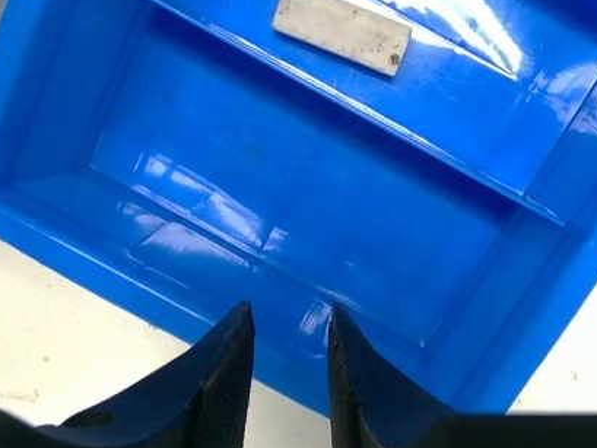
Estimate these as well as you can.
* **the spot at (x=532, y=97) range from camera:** 24 cm
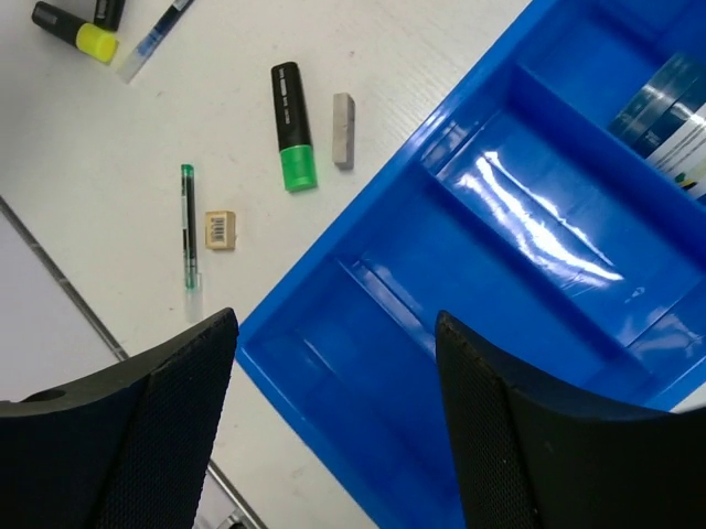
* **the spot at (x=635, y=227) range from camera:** 29 cm
